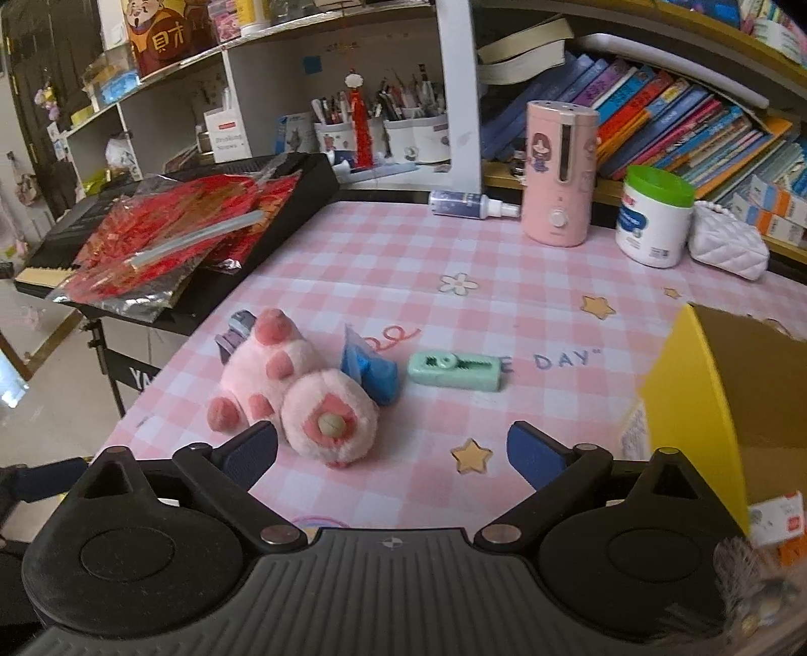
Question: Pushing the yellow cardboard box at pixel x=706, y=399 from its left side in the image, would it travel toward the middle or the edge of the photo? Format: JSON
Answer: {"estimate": "the edge"}

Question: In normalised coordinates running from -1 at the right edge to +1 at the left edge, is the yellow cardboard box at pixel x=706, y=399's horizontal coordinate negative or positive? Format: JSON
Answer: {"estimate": "negative"}

